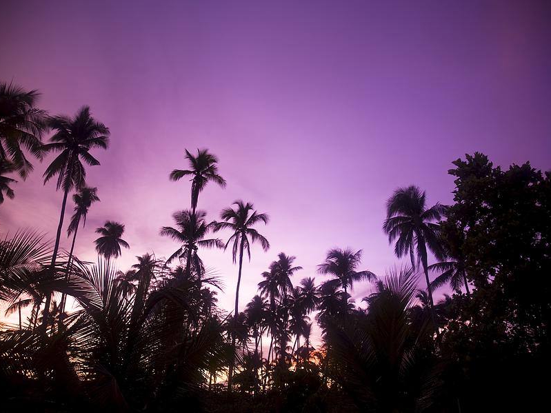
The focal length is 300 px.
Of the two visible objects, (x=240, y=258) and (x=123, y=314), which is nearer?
(x=123, y=314)

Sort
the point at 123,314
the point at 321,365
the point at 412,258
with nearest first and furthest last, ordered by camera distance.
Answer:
the point at 123,314, the point at 321,365, the point at 412,258

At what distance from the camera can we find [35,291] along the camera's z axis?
186 inches

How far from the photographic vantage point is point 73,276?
488 centimetres

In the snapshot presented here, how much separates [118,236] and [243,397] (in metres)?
40.8

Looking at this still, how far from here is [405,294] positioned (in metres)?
5.00

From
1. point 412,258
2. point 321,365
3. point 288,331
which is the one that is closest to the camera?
point 321,365

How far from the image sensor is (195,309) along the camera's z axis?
584cm

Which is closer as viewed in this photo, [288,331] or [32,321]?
[32,321]

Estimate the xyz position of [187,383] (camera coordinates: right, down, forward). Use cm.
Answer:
(-157, 313, 528)

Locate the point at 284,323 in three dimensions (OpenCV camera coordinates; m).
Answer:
(1.25, 16.55, 41.90)

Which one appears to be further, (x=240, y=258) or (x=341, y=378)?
(x=240, y=258)

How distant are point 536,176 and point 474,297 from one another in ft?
12.0

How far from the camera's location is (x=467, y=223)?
28.7 ft

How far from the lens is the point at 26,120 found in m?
18.1

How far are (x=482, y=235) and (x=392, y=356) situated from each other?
4.91 meters

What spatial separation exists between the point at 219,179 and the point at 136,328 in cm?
2284

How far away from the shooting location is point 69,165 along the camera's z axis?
22199 millimetres

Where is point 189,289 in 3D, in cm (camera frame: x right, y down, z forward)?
(-177, 171, 609)

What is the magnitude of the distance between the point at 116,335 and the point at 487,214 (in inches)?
369

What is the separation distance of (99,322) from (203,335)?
1794 mm

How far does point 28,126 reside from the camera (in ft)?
60.7

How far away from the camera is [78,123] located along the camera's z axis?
22759 millimetres
